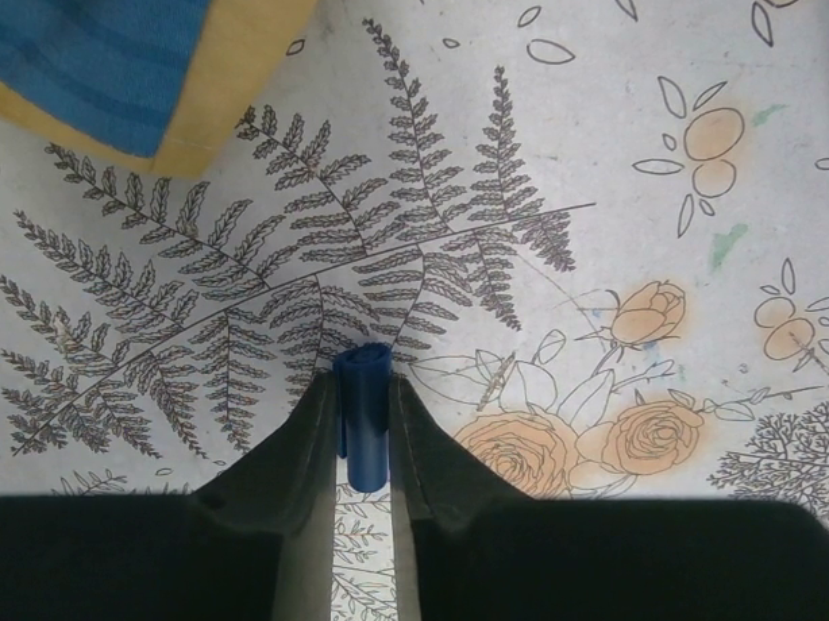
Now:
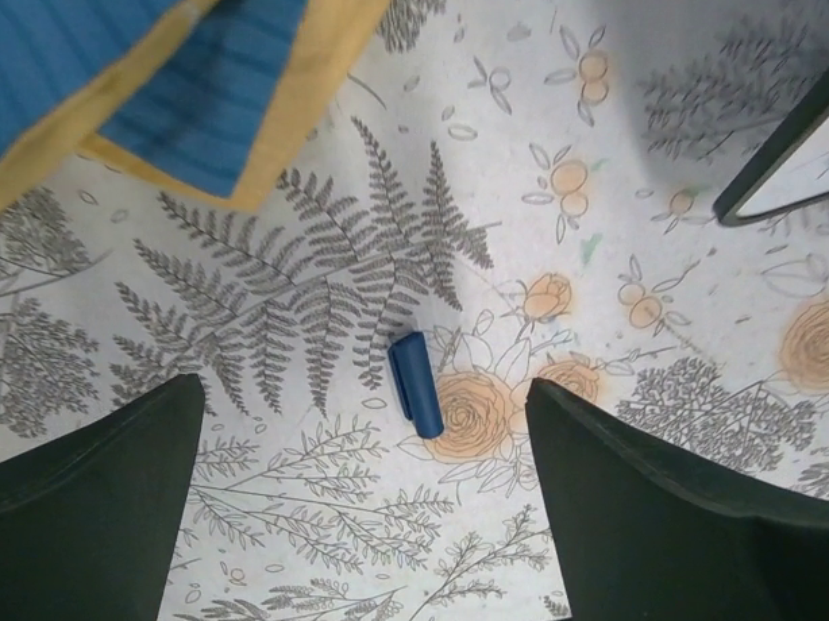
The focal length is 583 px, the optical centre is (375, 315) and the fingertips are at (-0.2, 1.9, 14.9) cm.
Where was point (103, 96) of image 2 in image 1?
out of view
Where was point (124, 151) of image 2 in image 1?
out of view
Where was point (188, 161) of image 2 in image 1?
[80, 92]
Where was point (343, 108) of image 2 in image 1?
[350, 2]
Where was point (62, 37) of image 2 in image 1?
out of view
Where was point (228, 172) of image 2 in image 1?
[149, 113]
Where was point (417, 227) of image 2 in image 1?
[463, 206]
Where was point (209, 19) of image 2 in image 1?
out of view
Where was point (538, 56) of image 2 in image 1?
out of view
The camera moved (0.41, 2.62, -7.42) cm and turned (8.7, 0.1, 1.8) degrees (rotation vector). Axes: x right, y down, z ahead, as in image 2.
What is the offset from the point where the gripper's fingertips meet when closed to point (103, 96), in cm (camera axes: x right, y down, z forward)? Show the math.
In image 1: out of view, so can't triangulate
Estimated depth ≈ 17.2 cm
Right of the camera = (x - centre x) × depth / focal length = (103 - 375) × 17.2 / 583 = -8.0 cm
Down from the camera = (y - centre y) × depth / focal length = (96 - 315) × 17.2 / 583 = -6.5 cm
From the fingertips = (right, down, depth) - fingertips = (-8.0, -6.5, 17.2) - (-0.2, 1.9, 14.9) = (-7.8, -8.4, 2.3) cm
If I closed now, would that point be between the fingertips? no
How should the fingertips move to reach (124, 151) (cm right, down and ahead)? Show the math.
In image 1: out of view, so can't triangulate
Estimated depth ≈ 18.8 cm
Right of the camera = (x - centre x) × depth / focal length = (124 - 375) × 18.8 / 583 = -8.1 cm
Down from the camera = (y - centre y) × depth / focal length = (151 - 315) × 18.8 / 583 = -5.3 cm
From the fingertips = (right, down, depth) - fingertips = (-8.1, -5.3, 18.8) - (-0.2, 1.9, 14.9) = (-7.9, -7.2, 3.9) cm
If I closed now, would that point be between the fingertips? no
